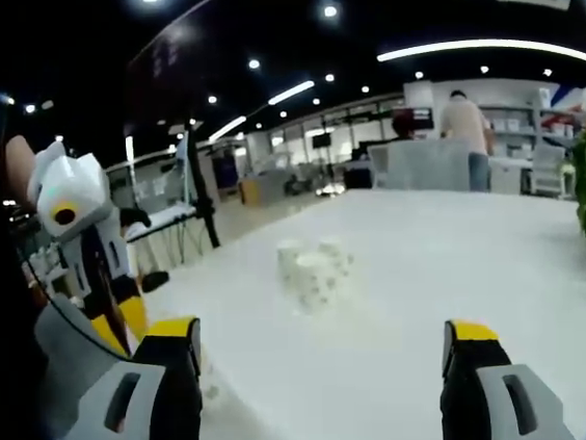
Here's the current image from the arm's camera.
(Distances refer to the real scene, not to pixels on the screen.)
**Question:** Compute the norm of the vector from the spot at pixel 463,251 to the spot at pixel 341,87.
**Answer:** approx. 17.7 ft

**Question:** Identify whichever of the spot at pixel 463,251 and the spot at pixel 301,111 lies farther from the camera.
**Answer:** the spot at pixel 301,111

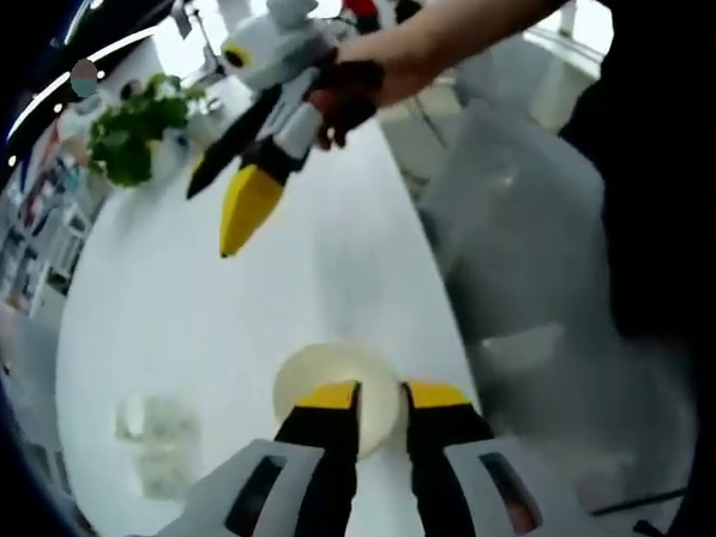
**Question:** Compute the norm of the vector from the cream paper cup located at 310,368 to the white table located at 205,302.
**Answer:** approx. 0.8 ft

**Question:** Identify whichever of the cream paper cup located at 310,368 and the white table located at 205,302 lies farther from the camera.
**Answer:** the white table

